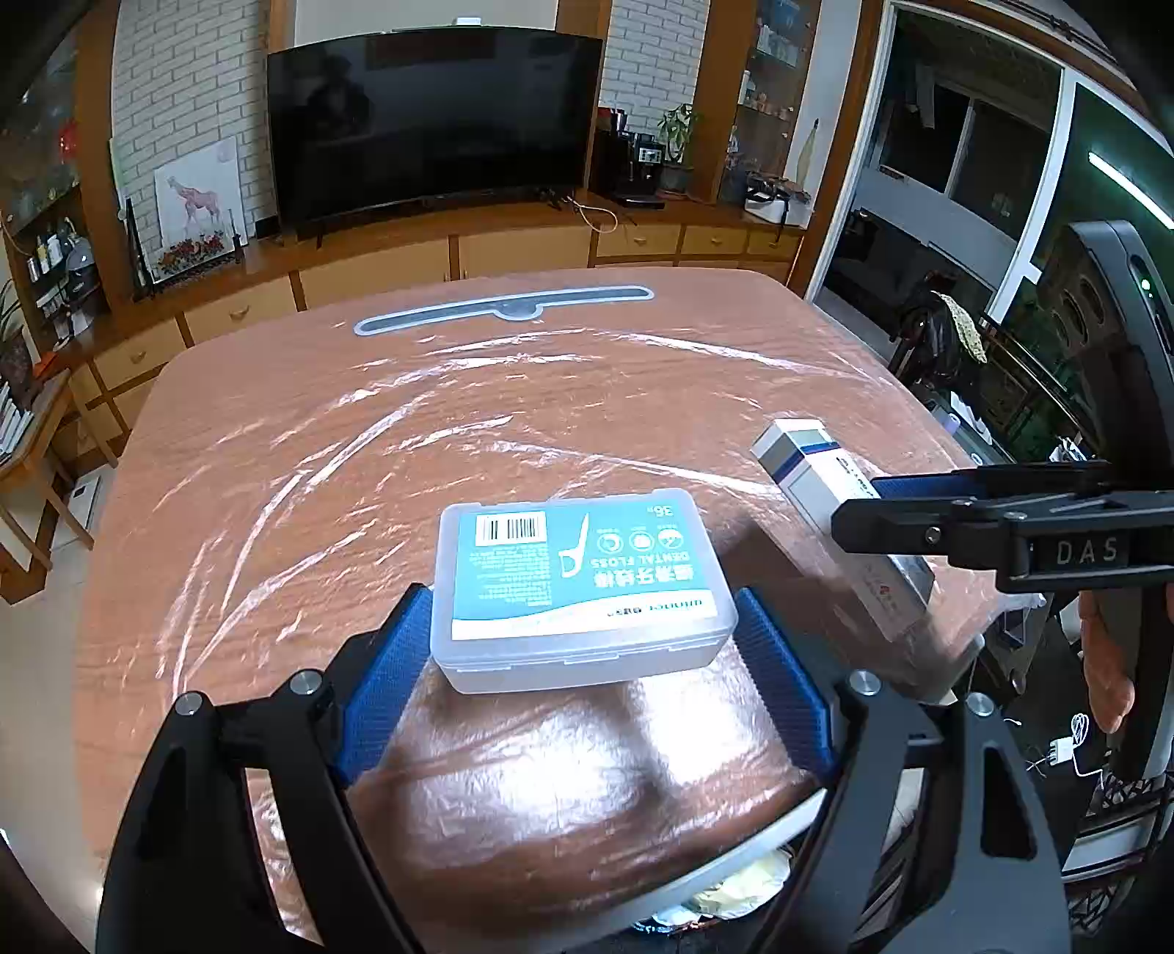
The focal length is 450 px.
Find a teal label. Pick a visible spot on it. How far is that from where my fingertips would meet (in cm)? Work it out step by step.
Where the fingertips would meet: at (581, 599), depth ~ 13.1 cm
Teal label: at (580, 580), depth ~ 11.4 cm
Forward = object depth - fingertip depth = 11.4 - 13.1 = -1.7 cm
Right of the fingertips ~ 0.0 cm
Down from the fingertips ~ -0.9 cm
Distance = sqrt(forward**2 + right**2 + down**2) = sqrt((-1.7)**2 + 0.0**2 + (-0.9)**2) = 1.9 cm
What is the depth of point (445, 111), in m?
1.121
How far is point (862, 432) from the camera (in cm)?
29.8
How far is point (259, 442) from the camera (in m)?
0.225
